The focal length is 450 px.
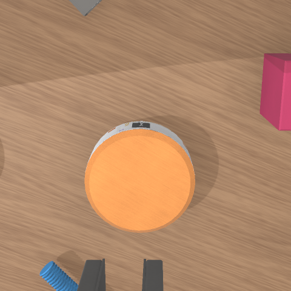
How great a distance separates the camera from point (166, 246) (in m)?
0.399

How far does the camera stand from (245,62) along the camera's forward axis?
0.354 metres

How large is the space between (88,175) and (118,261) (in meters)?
0.102

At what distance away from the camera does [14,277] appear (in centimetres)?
40.8

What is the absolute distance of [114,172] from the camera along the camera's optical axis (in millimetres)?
343

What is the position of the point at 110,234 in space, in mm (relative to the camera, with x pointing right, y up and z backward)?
(-30, -78, -396)

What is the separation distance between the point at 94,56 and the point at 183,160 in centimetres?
10.6

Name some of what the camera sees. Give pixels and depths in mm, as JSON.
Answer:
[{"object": "can", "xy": [139, 177], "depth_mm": 344}]

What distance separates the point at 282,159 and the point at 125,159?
134mm

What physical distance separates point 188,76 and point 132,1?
2.79 inches

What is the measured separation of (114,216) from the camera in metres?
0.353

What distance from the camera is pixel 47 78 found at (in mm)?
358

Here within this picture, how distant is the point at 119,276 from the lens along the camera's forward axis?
0.408m

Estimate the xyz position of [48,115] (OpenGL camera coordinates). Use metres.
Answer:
(-0.078, 0.024, -0.367)

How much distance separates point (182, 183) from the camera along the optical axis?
34.5 cm
